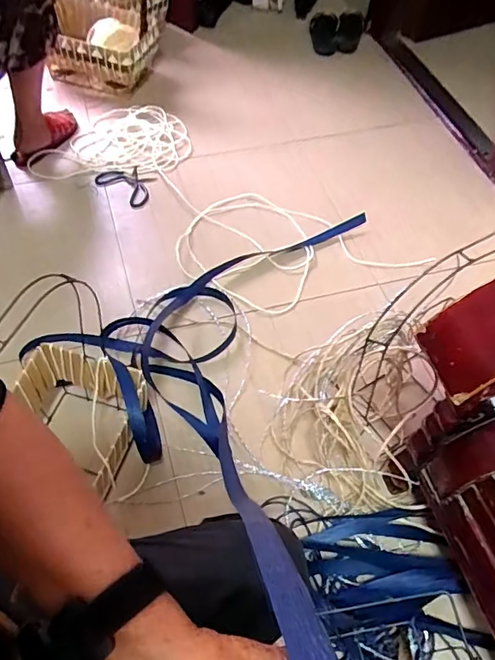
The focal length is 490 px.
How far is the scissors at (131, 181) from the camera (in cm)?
140.7
